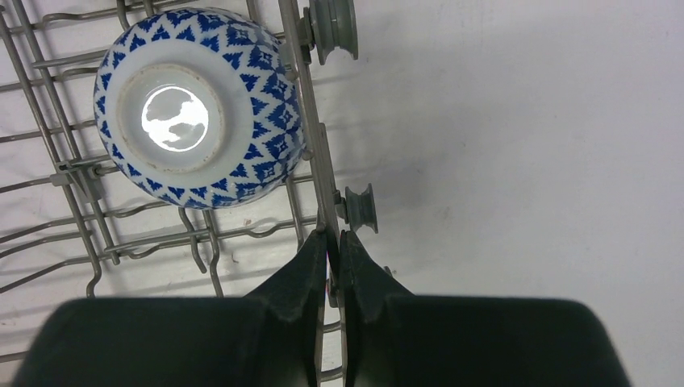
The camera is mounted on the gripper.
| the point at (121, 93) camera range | 15.1cm |
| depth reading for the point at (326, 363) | 26.6cm |
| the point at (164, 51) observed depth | 15.0cm |
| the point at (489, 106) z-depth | 21.8cm |
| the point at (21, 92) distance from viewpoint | 20.8cm |
